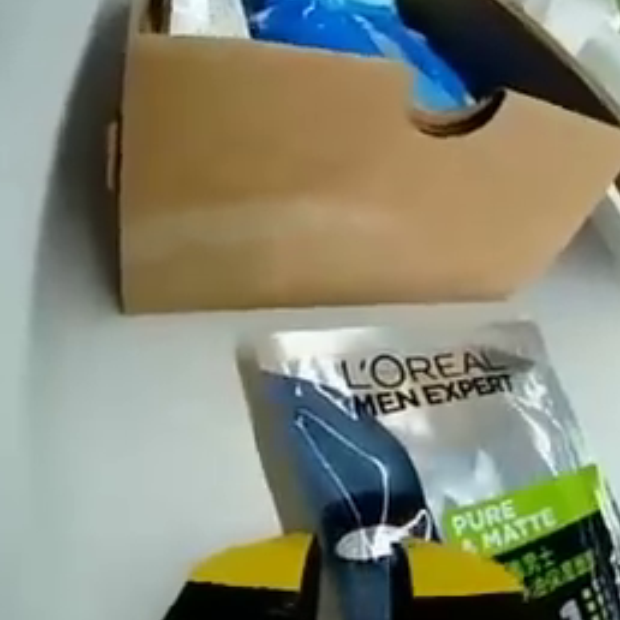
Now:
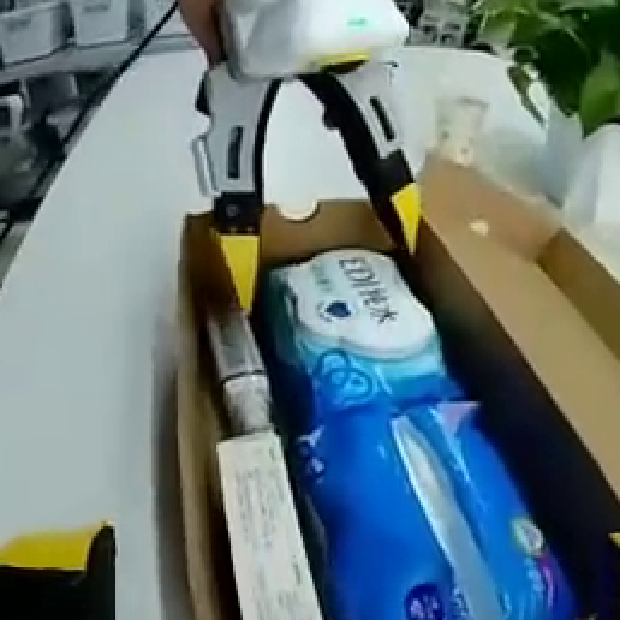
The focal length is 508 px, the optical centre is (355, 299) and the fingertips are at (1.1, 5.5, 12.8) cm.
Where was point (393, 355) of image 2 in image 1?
out of view
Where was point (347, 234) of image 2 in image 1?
out of view
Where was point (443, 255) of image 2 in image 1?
out of view
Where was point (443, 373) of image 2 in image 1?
[395, 13]
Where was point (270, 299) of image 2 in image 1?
out of view
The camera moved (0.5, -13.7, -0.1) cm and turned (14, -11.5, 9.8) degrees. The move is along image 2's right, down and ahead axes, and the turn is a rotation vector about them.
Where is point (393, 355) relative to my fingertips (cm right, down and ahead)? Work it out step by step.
In image 1: out of view, so can't triangulate
Estimated depth ~ 25.9 cm
Right of the camera = (x - centre x) * depth / focal length = (393 - 355) * 25.9 / 508 = 1.9 cm
Down from the camera = (y - centre y) * depth / focal length = (355 - 299) * 25.9 / 508 = 2.9 cm
Offset = (right, down, depth) - fingertips = (1.9, 2.9, 25.9) - (1.1, 5.5, 12.8) = (0.8, -2.6, 13.1) cm
Between the fingers? no
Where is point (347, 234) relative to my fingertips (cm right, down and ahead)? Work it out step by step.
In image 1: out of view, so can't triangulate
Estimated depth ~ 35.0 cm
Right of the camera = (x - centre x) * depth / focal length = (347 - 355) * 35.0 / 508 = -0.6 cm
Down from the camera = (y - centre y) * depth / focal length = (234 - 299) * 35.0 / 508 = -4.5 cm
Offset = (right, down, depth) - fingertips = (-0.6, -4.5, 35.0) - (1.1, 5.5, 12.8) = (-1.7, -10.0, 22.2) cm
Between the fingers? no
